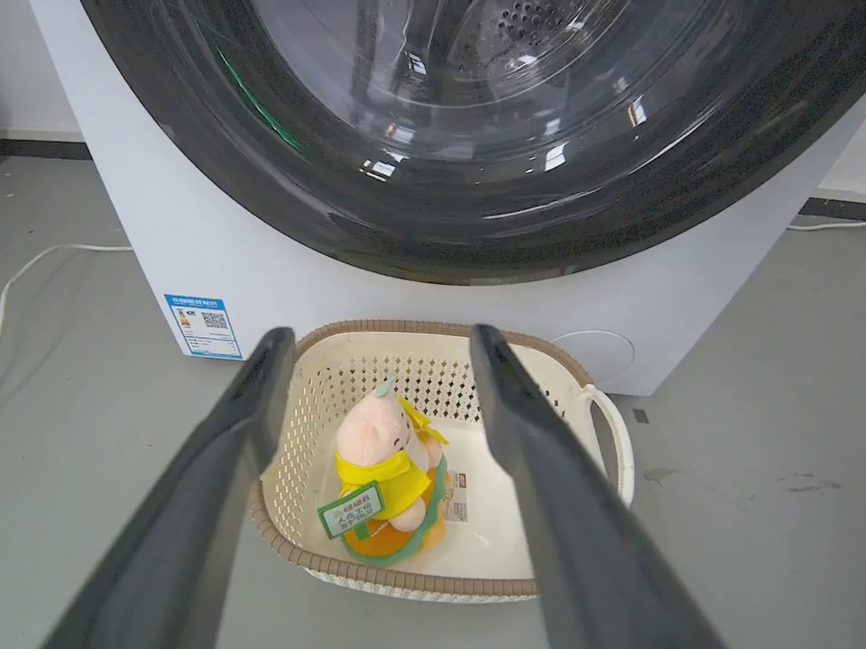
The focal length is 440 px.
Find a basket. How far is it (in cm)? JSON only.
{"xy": [480, 557], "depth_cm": 43.9}
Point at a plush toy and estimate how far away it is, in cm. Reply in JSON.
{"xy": [387, 447], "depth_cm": 36.8}
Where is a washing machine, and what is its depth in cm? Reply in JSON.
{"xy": [528, 165], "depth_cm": 33.5}
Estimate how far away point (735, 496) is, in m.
0.495
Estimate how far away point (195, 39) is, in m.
0.280
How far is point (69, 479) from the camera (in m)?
0.491
